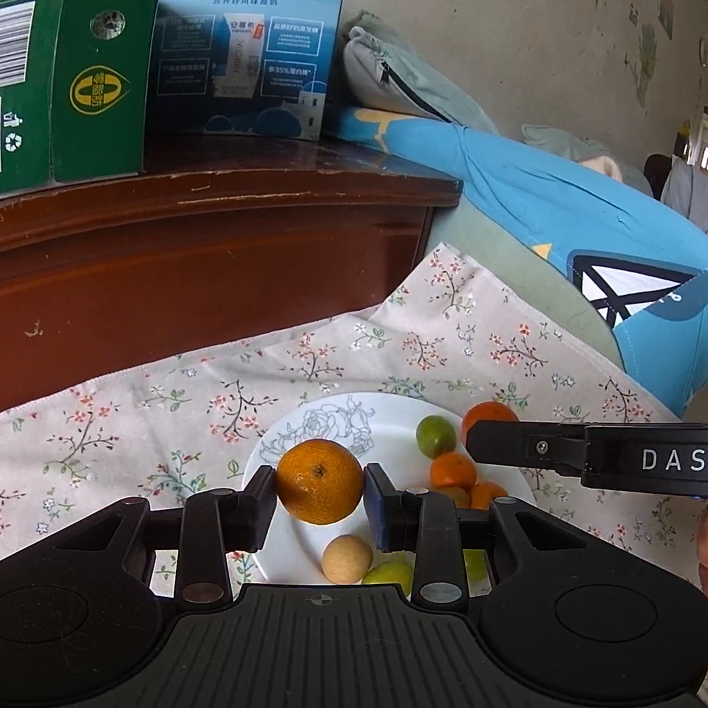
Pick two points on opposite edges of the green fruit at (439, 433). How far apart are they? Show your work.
Actual span: about 2.9 cm
Endpoints: (417, 443), (454, 427)
Span in the image = sqrt((454 - 417)^2 + (443 - 427)^2) = 40 px
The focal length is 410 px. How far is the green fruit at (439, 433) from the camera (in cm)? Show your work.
Depth = focal length * actual span / span in the image = 410 * 2.9 / 40 = 29.7 cm
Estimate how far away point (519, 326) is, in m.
0.34
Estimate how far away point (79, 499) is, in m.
0.22
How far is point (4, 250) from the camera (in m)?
0.19
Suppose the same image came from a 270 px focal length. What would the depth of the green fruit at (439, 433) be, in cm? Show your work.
Depth = focal length * actual span / span in the image = 270 * 2.9 / 40 = 19.6 cm
